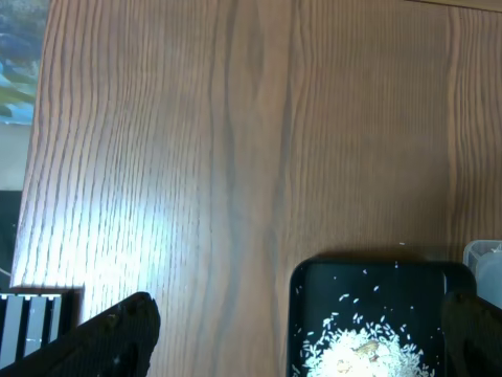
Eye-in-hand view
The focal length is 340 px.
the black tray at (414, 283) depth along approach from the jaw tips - 218 mm.
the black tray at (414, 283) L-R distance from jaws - Right 129 mm.
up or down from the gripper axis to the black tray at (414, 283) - Down.
